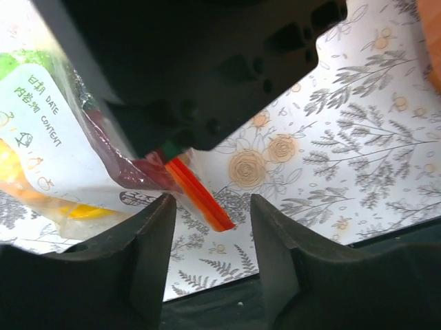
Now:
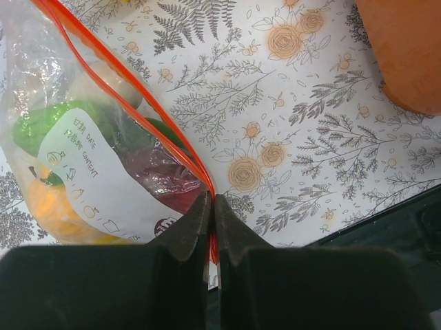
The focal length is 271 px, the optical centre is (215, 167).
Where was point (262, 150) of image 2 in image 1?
[270, 142]
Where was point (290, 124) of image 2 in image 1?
[305, 114]
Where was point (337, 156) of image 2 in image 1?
[360, 156]
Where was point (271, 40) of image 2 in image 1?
hidden
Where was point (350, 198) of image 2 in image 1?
[370, 207]
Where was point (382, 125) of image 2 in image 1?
[421, 121]
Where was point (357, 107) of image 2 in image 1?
[392, 97]
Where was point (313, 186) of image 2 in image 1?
[326, 189]
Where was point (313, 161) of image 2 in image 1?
[329, 160]
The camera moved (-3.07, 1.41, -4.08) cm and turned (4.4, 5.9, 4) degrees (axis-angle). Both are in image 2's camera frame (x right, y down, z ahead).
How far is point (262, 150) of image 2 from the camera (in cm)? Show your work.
Match in image 1: (270, 142)
Lens distortion: small
Without the rotation = (270, 142) rotated by (-4.4, -5.9, -4) degrees = (240, 160)
Disparity in x = 240 − 262 = -22 px
Pixels from centre = 240 − 215 = 25 px
Depth = (focal length × move right − pixels from centre × move ahead) ÷ disparity = (271 × (-3.07) − 25 × (-4.08)) ÷ (-22) = (-831.97 − (-102)) ÷ (-22) = -729.97 ÷ (-22) = 33.2 cm
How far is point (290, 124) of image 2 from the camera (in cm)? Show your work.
Match in image 1: (305, 114)
Lens distortion: small
Without the rotation = (305, 114) rotated by (-4.4, -5.9, -4) degrees = (271, 132)
Disparity in x = 271 − 290 = -19 px
Pixels from centre = 271 − 215 = 56 px
Depth = (focal length × move right − pixels from centre × move ahead) ÷ disparity = (271 × (-3.07) − 56 × (-4.08)) ÷ (-19) = (-831.97 − (-228.48)) ÷ (-19) = -603.49 ÷ (-19) = 31.8 cm
